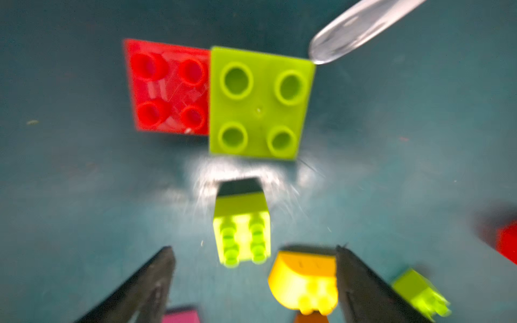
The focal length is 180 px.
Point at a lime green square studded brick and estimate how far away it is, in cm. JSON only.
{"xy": [261, 85], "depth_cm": 5.9}
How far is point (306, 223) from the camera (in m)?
0.138
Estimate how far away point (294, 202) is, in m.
0.129
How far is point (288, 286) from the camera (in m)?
0.136
